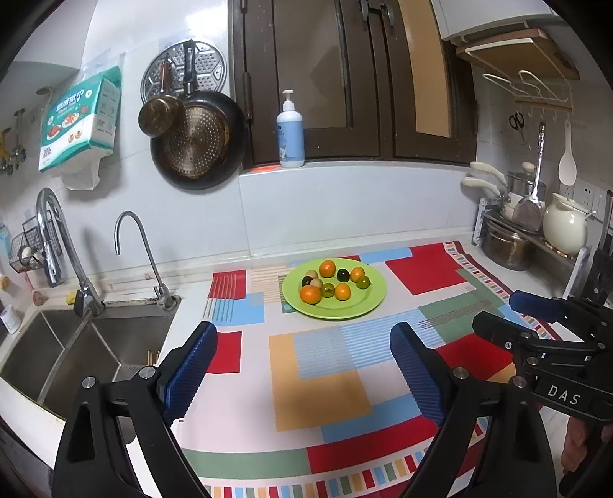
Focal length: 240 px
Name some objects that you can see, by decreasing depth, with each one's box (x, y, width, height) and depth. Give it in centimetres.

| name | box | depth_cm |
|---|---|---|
| orange fruit | [319, 260, 17, 18] | 51.9 |
| orange fruit | [350, 267, 15, 15] | 50.4 |
| chrome faucet | [114, 211, 64, 100] | 48.7 |
| orange fruit | [335, 283, 16, 18] | 45.2 |
| green plate | [282, 258, 104, 62] | 44.2 |
| orange fruit | [300, 285, 21, 20] | 44.1 |
| black frying pan | [151, 40, 96, 150] | 40.6 |
| patterned tablecloth | [175, 242, 380, 256] | 27.5 |

